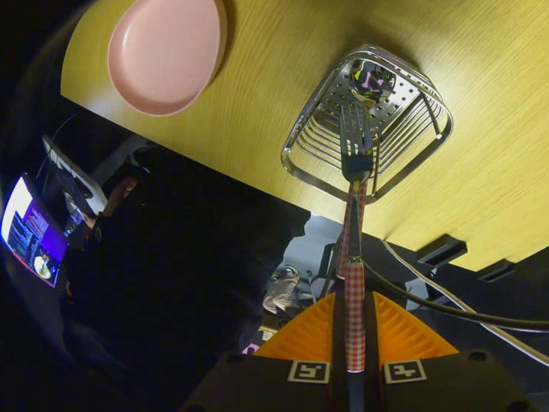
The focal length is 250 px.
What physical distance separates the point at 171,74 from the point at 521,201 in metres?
0.47

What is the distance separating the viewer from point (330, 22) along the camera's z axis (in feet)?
0.48

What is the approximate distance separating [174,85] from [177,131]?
0.285ft

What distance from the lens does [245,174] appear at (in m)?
0.34

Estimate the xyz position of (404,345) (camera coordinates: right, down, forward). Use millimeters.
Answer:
(46, 67, 74)

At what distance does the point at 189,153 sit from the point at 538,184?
476 mm

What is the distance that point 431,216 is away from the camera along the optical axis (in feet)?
0.89

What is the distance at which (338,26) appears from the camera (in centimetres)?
14.6

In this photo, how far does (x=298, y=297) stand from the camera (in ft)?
6.73

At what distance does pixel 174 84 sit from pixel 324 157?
0.704 feet

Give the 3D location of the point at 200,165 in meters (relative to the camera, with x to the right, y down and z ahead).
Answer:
(-0.127, -0.072, 0.392)

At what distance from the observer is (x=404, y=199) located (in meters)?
0.27

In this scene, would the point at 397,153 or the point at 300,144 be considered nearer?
the point at 397,153

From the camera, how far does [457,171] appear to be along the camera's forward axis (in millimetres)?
205

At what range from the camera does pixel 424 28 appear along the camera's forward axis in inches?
4.54

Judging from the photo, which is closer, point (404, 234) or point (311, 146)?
point (311, 146)

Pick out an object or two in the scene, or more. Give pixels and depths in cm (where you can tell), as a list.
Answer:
- wire cutlery holder (321, 123)
- pink plate (165, 45)
- fork (356, 146)
- lit screen (33, 230)
- yellow wooden table (508, 71): 10.1 cm

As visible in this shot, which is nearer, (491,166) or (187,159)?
(491,166)
